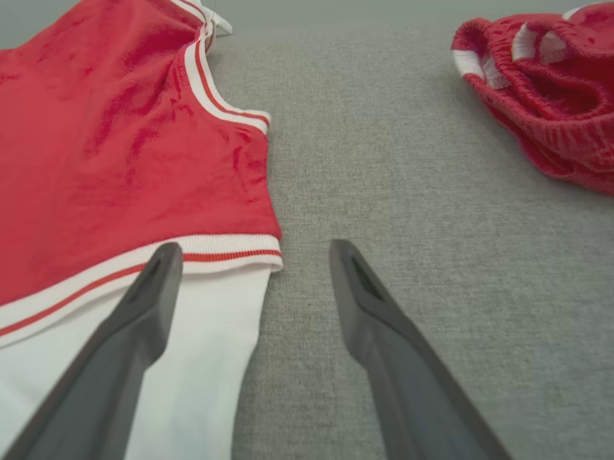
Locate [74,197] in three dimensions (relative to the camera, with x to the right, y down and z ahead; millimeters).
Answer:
(-110, -15, 162)

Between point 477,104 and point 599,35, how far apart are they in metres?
0.06

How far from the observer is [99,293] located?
0.14 metres

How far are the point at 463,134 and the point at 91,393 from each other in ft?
0.68

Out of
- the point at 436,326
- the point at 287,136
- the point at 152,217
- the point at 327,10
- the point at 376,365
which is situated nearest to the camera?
the point at 376,365

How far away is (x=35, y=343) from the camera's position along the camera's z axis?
0.414 ft

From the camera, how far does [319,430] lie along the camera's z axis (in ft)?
0.38

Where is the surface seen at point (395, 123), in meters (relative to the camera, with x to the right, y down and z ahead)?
(0.048, -0.059, 0.216)

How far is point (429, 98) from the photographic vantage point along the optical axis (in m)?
0.23

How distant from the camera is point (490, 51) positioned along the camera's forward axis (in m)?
0.22

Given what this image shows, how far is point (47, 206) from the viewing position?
0.16m

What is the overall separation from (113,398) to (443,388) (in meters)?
0.06

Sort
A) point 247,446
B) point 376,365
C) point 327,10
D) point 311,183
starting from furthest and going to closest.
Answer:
point 327,10 > point 311,183 > point 247,446 > point 376,365

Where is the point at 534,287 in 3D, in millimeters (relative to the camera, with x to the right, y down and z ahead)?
(82, 21, 151)

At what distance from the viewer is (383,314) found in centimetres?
8.4

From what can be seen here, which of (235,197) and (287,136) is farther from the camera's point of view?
(287,136)

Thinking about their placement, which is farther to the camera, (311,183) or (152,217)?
(311,183)

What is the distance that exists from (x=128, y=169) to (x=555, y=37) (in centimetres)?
22.2

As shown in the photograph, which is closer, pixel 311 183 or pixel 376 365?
pixel 376 365

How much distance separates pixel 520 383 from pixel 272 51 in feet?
0.88

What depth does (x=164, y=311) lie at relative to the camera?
0.275ft

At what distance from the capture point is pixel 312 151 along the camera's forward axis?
0.20 metres

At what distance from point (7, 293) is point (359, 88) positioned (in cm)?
22.1
